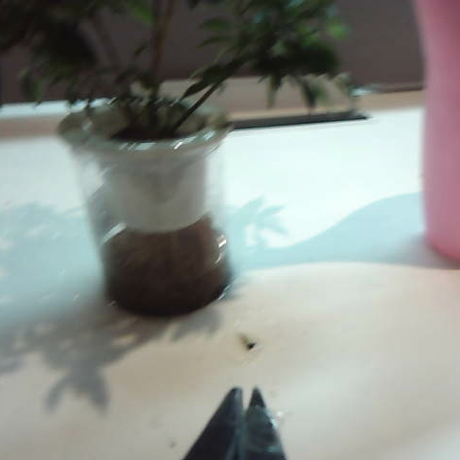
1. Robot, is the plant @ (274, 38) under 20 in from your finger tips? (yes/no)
Yes.
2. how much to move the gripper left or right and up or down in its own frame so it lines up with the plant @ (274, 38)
Left 0.1 in, then up 2.1 in.
